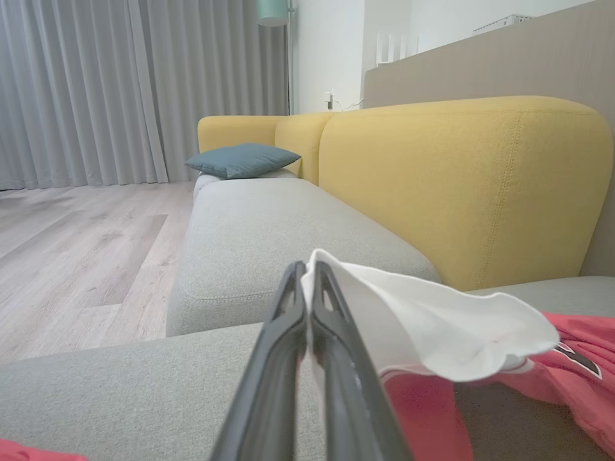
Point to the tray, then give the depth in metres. Can't see any tray
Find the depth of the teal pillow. Approx. 1.64m
